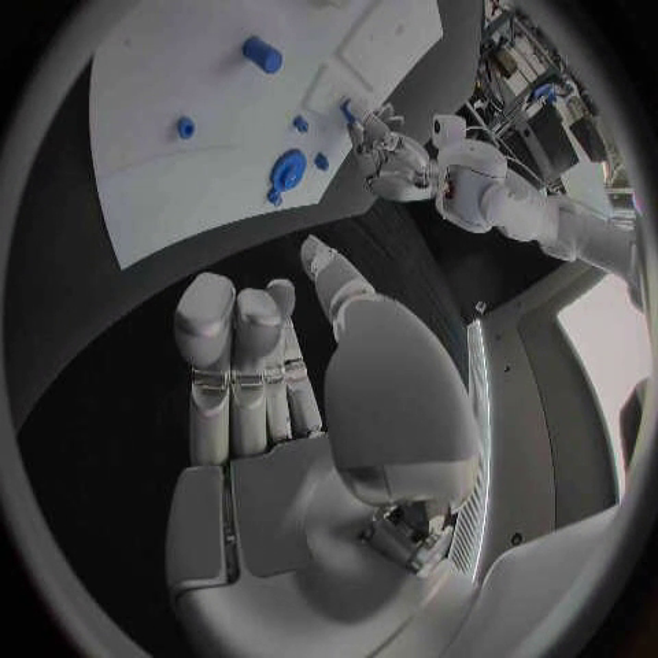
Q: From the camera's point of view, is the spot at pixel <232, 154> or the spot at pixel <414, 263> farther away?
A: spot at pixel <414, 263>
Q: Tell me the distance between the camera and the spot at pixel <377, 278>. (in feet) Round it.
A: 4
Q: At what distance from the camera does the spot at pixel <392, 217> appear, in feet? Round it.
A: 6
Q: What is the Euclidean distance between the spot at pixel <414, 263> and the spot at pixel <232, 154>, in feet? Round it.
A: 6
Q: How far is the spot at pixel <377, 278> away from the spot at pixel <392, 217>, in feet? Round it.
A: 3
Q: Estimate the camera's range to the spot at pixel <447, 237>. (in feet) Round it.
A: 7
